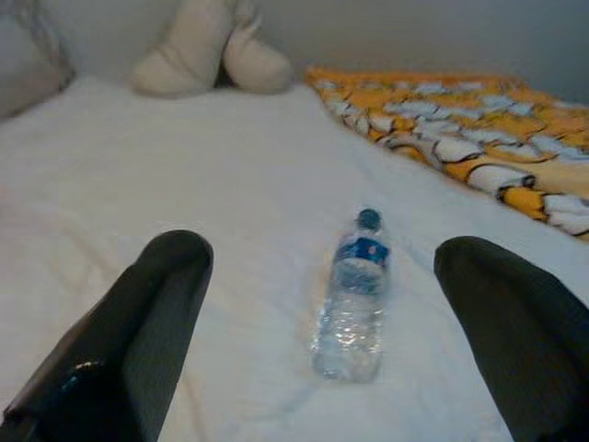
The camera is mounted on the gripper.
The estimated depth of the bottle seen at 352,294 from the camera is 0.391 meters.
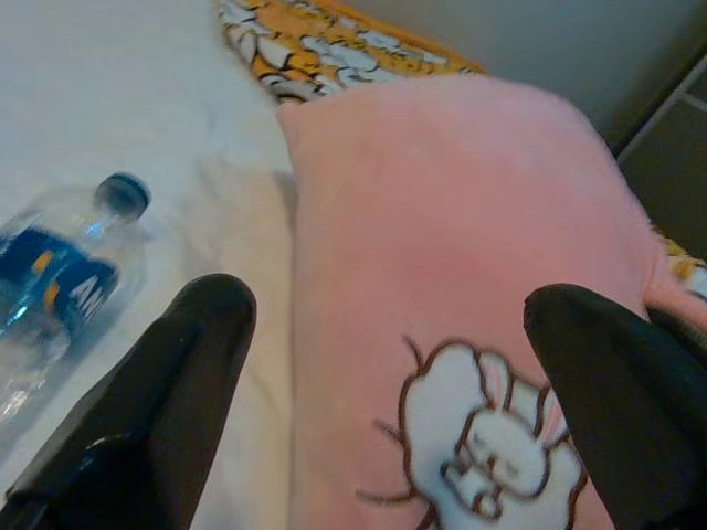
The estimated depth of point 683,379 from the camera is 0.066 meters.
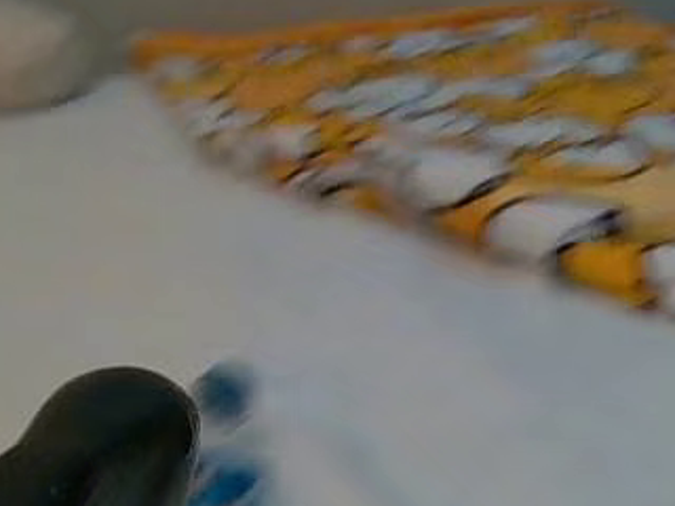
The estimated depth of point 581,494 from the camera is 0.379 meters.
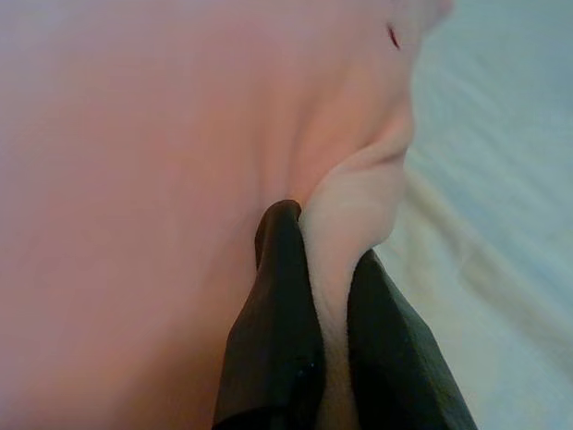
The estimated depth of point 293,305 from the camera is 0.060 meters.
